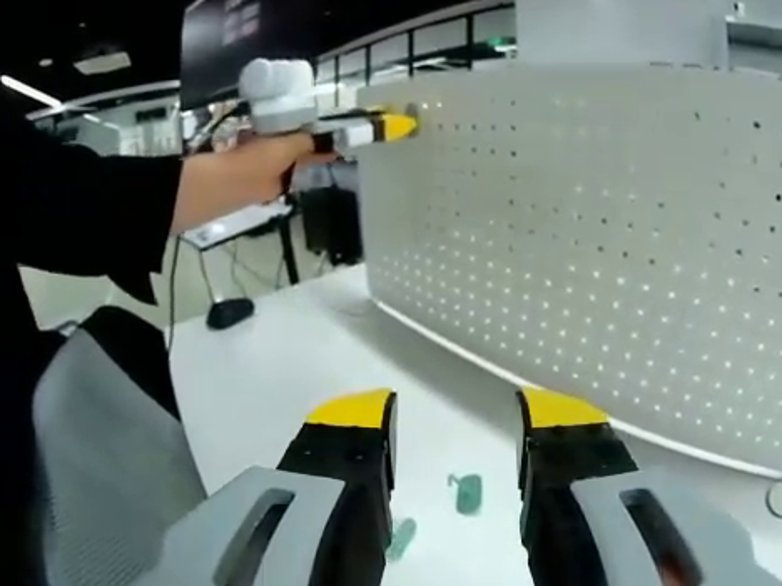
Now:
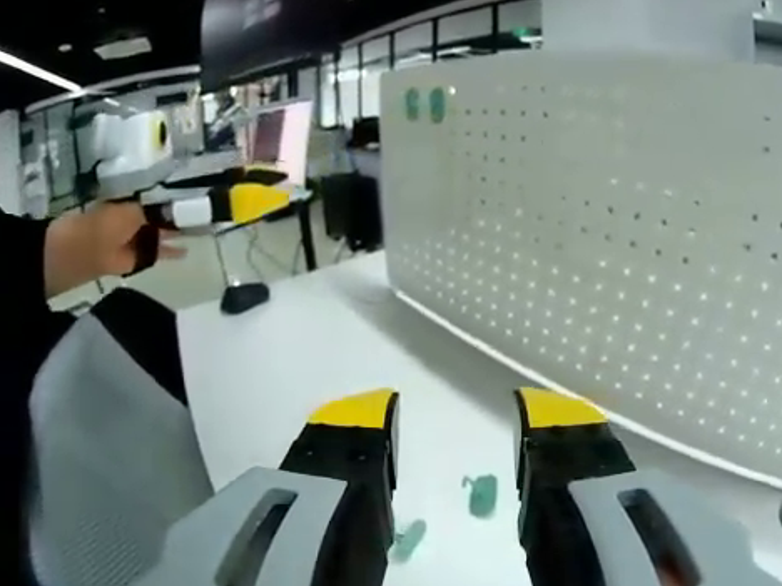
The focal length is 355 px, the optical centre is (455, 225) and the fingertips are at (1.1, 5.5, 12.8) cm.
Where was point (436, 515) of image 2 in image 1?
[424, 514]
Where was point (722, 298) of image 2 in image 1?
[690, 295]
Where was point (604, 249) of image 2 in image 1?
[573, 254]
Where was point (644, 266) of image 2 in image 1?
[612, 268]
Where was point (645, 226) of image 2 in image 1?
[612, 230]
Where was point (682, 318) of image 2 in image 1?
[652, 316]
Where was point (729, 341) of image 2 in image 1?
[699, 336]
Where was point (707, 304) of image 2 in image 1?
[676, 302]
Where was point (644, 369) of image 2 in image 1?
[618, 368]
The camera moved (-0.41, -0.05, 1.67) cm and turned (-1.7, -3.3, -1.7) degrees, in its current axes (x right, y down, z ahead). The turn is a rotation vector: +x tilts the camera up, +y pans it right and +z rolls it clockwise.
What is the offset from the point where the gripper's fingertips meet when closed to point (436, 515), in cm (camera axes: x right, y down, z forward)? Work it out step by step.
In image 1: (424, 514)
Lens distortion: large, but it mostly cancels out here
Without the rotation = (424, 514) rotated by (1.7, 3.3, 1.7) degrees = (437, 495)
Disparity in y = 495 - 515 = -20 px
Pixels from centre = 495 - 225 = 270 px
Depth = (focal length * move down - pixels from centre * move ahead) / disparity = (355 * (-0.05) - 270 * 1.67) / (-20) = (-17.75 - 450.9) / (-20) = -468.65 / (-20) = 23.4 cm
Right of the camera: about -1.7 cm
Down from the camera: about 25.6 cm
Offset = (right, down, depth) - fingertips = (-1.7, 25.6, 23.4) - (1.1, 5.5, 12.8) = (-2.8, 20.1, 10.6) cm
If I closed now, would that point be between the fingertips? no
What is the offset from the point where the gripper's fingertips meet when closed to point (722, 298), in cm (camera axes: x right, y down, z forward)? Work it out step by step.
In image 1: (690, 295)
Lens distortion: too large to triangulate
Estimated depth: about 22.6 cm
Right of the camera: about 22.0 cm
Down from the camera: about 6.0 cm
Offset = (right, down, depth) - fingertips = (22.0, 6.0, 22.6) - (1.1, 5.5, 12.8) = (20.9, 0.5, 9.8) cm
If I closed now, would that point be between the fingertips? no
